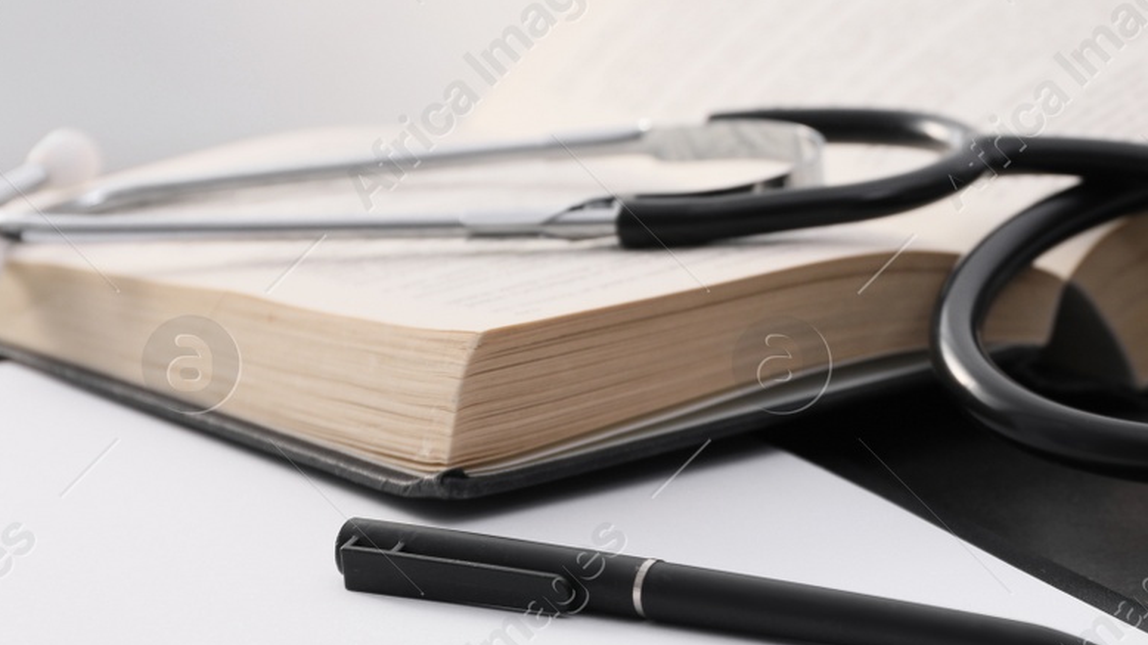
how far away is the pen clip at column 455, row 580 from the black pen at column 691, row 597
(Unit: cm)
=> 3.9 cm
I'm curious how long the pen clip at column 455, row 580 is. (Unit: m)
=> 0.038 m
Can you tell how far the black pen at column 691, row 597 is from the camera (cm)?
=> 52.7 cm
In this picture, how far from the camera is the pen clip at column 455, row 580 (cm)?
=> 53.7 cm
